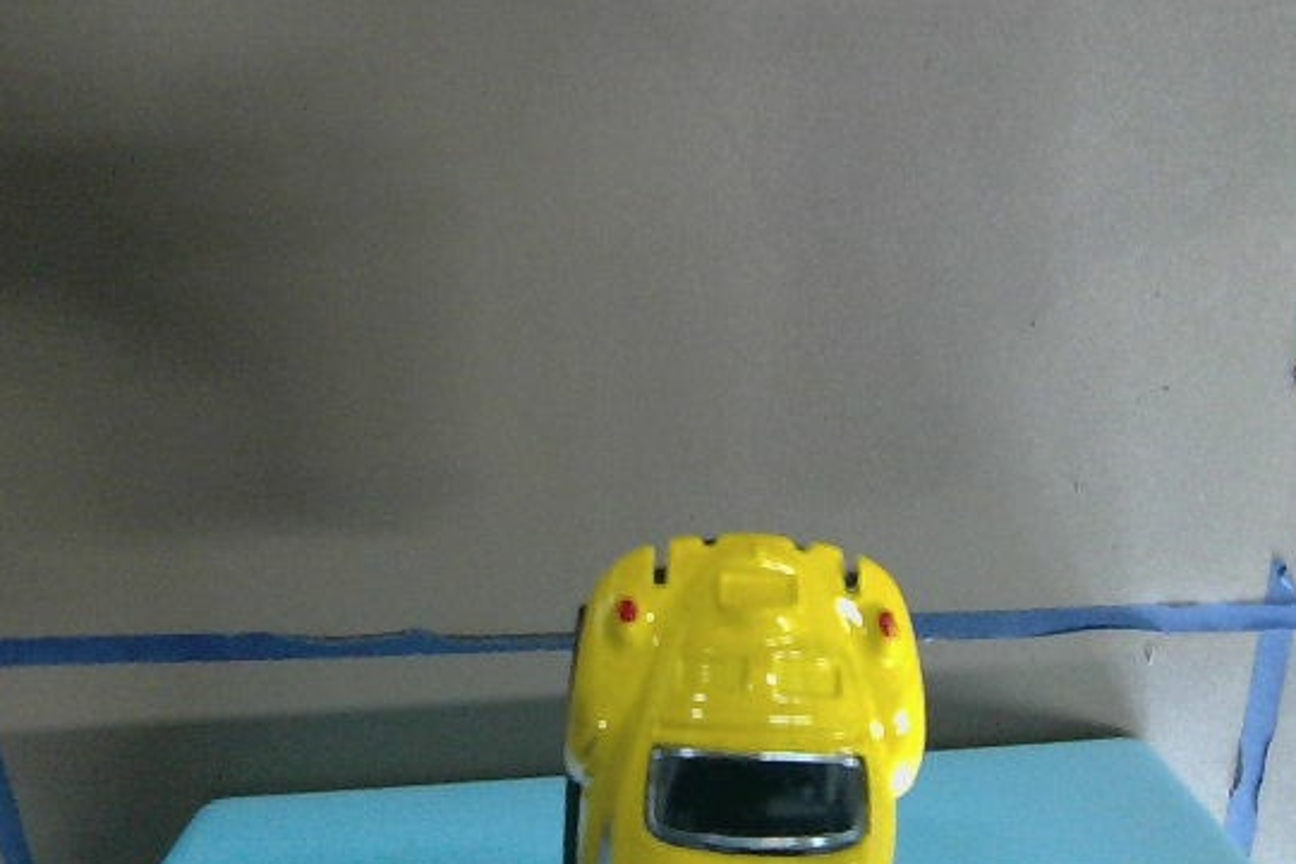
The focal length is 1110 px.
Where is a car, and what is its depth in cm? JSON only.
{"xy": [746, 690], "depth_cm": 15.1}
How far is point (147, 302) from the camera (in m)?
0.291
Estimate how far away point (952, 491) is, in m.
0.310
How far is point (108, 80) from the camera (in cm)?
27.2
